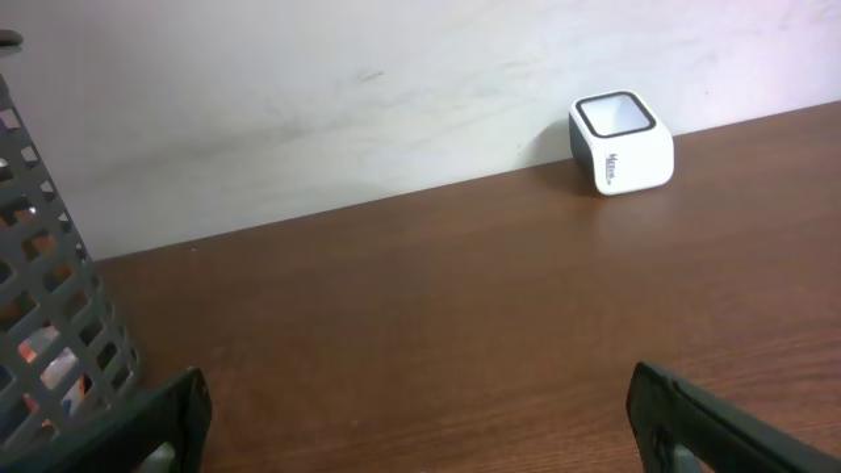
[INFO] the grey slotted basket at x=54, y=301 lateral displacement relative to the gripper: Left 0.219 m.
[INFO] fingertip plane to the grey slotted basket: 0.137 m.
